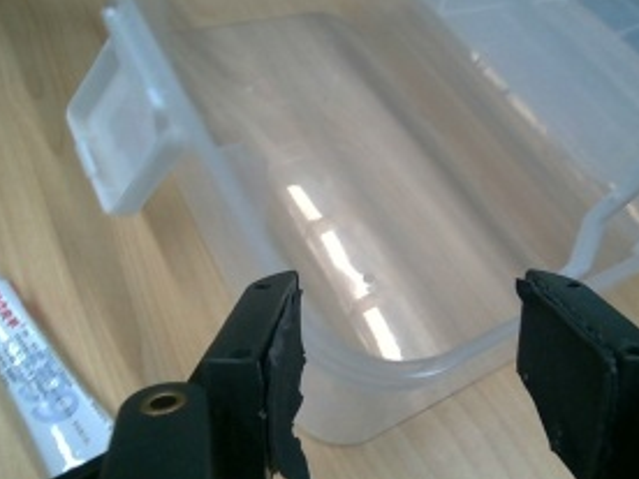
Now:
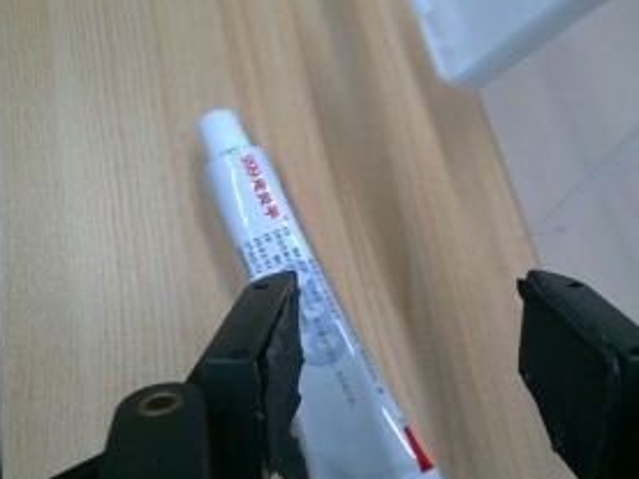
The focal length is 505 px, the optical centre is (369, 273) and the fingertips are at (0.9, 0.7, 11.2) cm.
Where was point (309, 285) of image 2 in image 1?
[45, 367]
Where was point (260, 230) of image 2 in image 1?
[3, 336]
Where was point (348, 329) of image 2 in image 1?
[83, 391]
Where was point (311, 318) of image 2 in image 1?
[49, 389]
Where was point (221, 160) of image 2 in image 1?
out of view
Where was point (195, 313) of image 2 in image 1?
out of view
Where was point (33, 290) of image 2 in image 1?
out of view
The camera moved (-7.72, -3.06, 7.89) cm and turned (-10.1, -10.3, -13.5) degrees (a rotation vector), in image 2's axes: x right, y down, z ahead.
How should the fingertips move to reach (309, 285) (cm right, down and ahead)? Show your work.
In image 1: (45, 367)
Lens distortion: small
Corrected for the turn = (45, 367) rotated by (10.1, 10.3, 13.5) degrees = (160, 213)
Parallax in x = 160 - 309 = -149 px
Pixels from centre = 160 - 369 = -209 px
Depth = (focal length × move right - pixels from centre × move ahead) / parallax = (505 × (-7.72) - (-209) × 7.89) / (-149) = (-3898.6 - (-1649.01)) / (-149) = -2249.59 / (-149) = 15.1 cm
Right of the camera = (x - centre x) × depth / focal length = (309 - 369) × 15.1 / 505 = -1.8 cm
Down from the camera = (y - centre y) × depth / focal length = (285 - 273) × 15.1 / 505 = 0.4 cm
From the fingertips = (right, down, depth) - fingertips = (-1.8, 0.4, 15.1) - (0.9, 0.7, 11.2) = (-2.7, -0.3, 3.9) cm
Would the fingertips close on that exact spot? no
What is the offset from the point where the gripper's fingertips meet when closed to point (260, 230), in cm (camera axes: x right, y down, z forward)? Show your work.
In image 1: (3, 336)
Lens distortion: small
Corrected for the turn = (3, 336) rotated by (10.1, 10.3, 13.5) degrees = (130, 177)
Parallax in x = 130 - 260 = -130 px
Pixels from centre = 130 - 369 = -239 px
Depth = (focal length × move right - pixels from centre × move ahead) / parallax = (505 × (-7.72) - (-239) × 7.89) / (-130) = (-3898.6 - (-1885.71)) / (-130) = -2012.89 / (-130) = 15.5 cm
Right of the camera = (x - centre x) × depth / focal length = (260 - 369) × 15.5 / 505 = -3.3 cm
Down from the camera = (y - centre y) × depth / focal length = (230 - 273) × 15.5 / 505 = -1.3 cm
From the fingertips = (right, down, depth) - fingertips = (-3.3, -1.3, 15.5) - (0.9, 0.7, 11.2) = (-4.2, -2.0, 4.3) cm
Would the fingertips close on that exact spot? no
